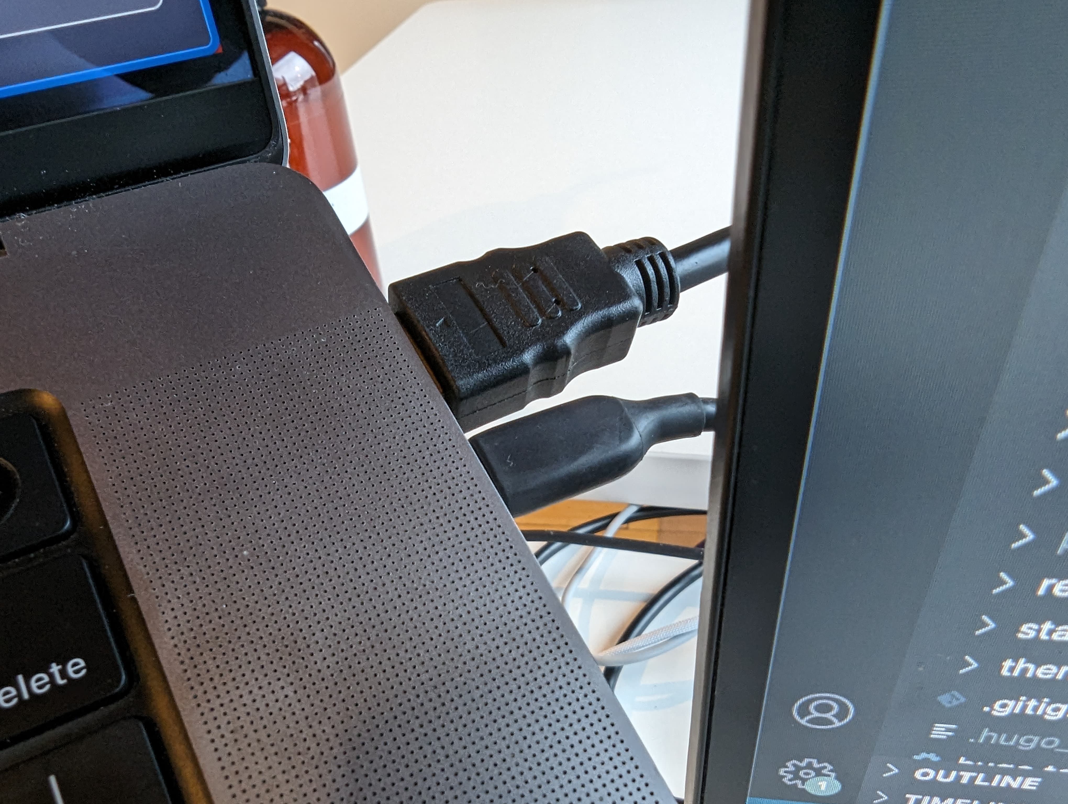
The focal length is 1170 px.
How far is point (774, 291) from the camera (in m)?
0.102
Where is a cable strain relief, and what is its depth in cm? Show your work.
Position in the image: (647, 275)
Edge pixels: (628, 240), (669, 315)
Apparent span = √((669 − 628)² + (315 − 240)²) = 85 px
Real span ≈ 1.3 cm
Depth = focal length × real span / apparent span = 1170 × 1.3 / 85 = 17.9 cm
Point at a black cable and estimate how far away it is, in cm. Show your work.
Position in the image: (543, 313)
Edge pixels: (421, 351), (725, 258)
Apparent span = √((725 − 421)² + (351 − 258)²) = 318 px
Real span ≈ 4.4 cm
Depth = focal length × real span / apparent span = 1170 × 4.4 / 318 = 16.2 cm
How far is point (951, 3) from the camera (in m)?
0.094
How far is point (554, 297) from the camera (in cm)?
16.3
